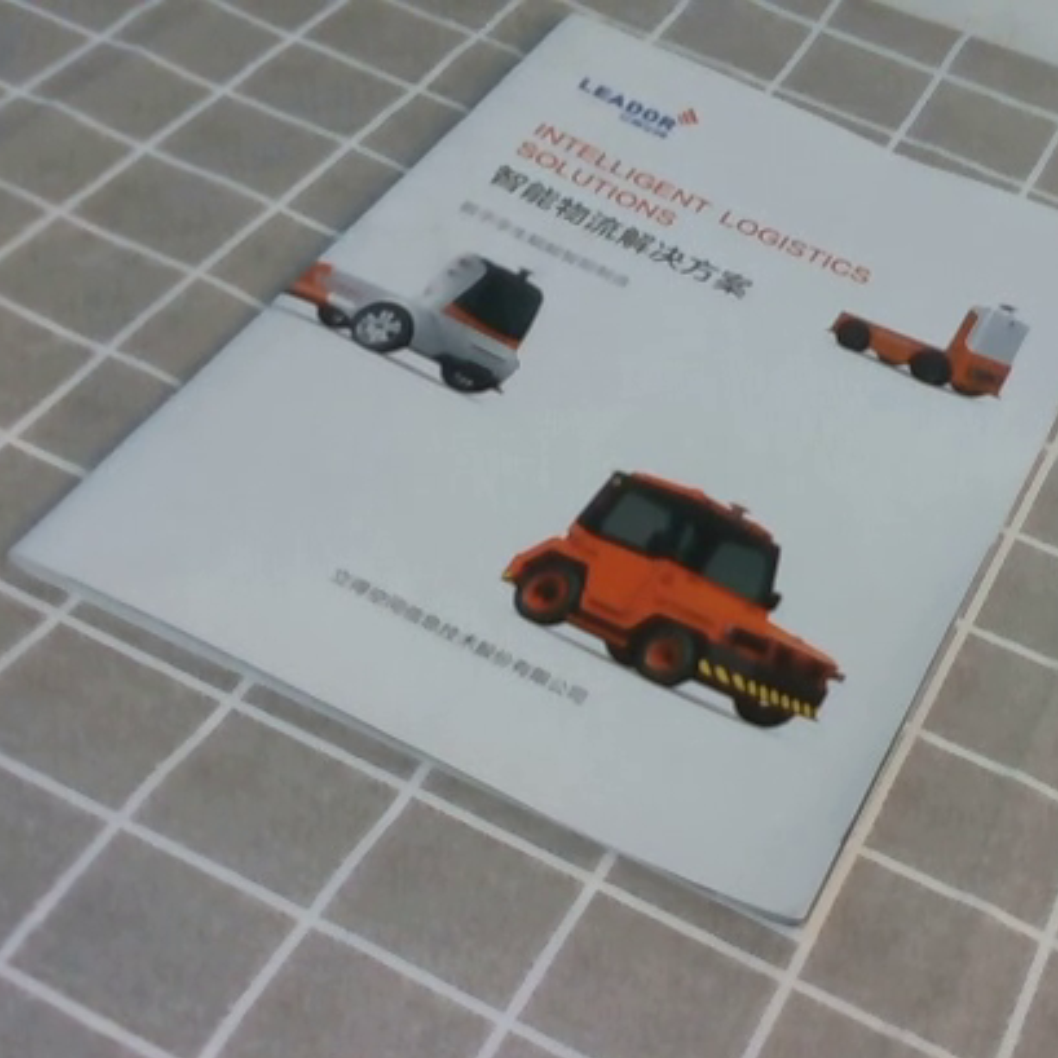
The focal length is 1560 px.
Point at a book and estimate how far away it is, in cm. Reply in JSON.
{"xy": [604, 482], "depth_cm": 43.1}
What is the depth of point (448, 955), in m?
0.34
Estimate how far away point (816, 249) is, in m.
0.51
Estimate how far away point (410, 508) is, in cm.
41.6
